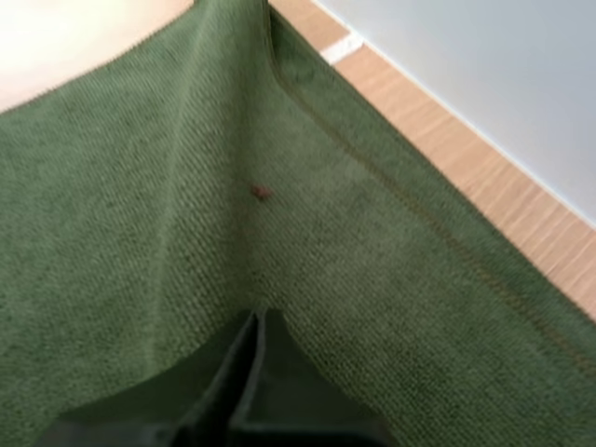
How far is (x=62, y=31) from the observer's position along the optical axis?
235 millimetres

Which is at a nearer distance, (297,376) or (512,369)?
(297,376)

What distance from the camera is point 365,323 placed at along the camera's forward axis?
132 millimetres

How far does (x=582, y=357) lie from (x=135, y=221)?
0.18 meters

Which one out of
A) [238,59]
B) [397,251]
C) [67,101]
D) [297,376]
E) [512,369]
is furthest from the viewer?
[67,101]

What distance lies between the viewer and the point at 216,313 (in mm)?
122

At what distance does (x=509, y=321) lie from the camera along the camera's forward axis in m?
0.13

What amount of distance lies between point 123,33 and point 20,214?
0.13 meters

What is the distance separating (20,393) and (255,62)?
0.570 feet

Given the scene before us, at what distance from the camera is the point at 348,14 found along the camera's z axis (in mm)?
208

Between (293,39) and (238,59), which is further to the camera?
(293,39)

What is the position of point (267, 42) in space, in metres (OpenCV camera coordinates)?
(-0.019, -0.101, 0.197)

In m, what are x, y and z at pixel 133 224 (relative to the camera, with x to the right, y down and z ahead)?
(-0.074, -0.001, 0.158)

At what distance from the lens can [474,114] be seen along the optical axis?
17.2 centimetres

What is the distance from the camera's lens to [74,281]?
0.492 feet

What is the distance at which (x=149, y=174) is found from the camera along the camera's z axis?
0.17m

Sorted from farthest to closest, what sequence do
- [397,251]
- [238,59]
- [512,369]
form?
[238,59]
[397,251]
[512,369]

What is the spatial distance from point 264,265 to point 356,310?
3.9 centimetres

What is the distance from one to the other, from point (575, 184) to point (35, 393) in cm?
22.5

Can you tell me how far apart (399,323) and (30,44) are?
0.915ft

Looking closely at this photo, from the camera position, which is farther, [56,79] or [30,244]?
[56,79]

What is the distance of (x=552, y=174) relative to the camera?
0.15 m

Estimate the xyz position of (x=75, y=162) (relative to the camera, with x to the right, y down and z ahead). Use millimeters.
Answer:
(-114, -32, 180)
